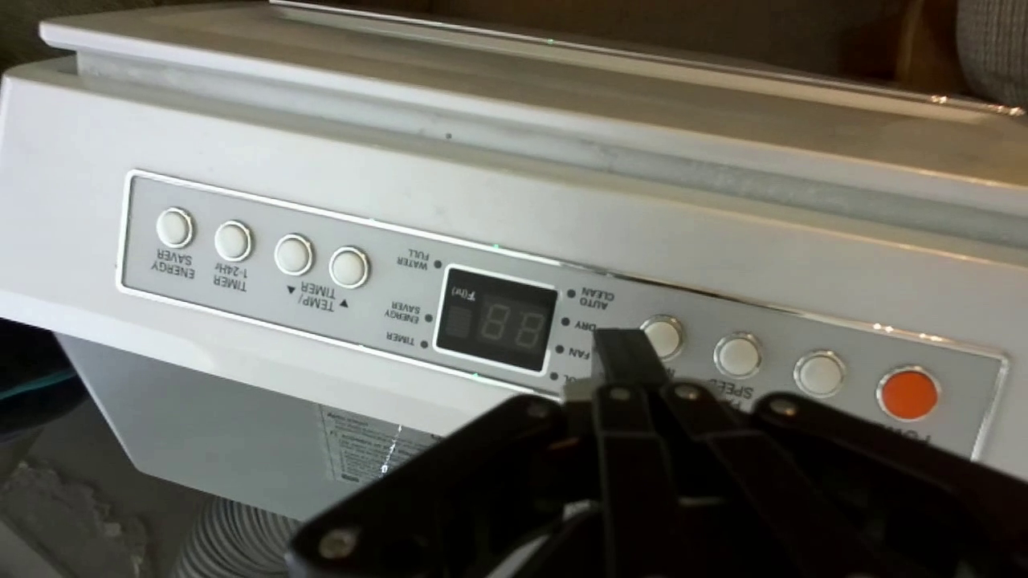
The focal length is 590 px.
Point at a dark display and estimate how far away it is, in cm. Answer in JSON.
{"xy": [497, 319], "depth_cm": 21.0}
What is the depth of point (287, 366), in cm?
22.9
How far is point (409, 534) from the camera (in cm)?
8.8
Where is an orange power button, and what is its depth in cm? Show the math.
Pixel: (907, 392)
Endpoints: (884, 407), (935, 382)
Size in pixels = √((935 - 884)² + (407 - 382)²) = 57 px
Real size ≈ 1.7 cm
Distance = focal length × real size / size in pixels = 590 × 1.7 / 57 = 17.6 cm
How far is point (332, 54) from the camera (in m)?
0.247
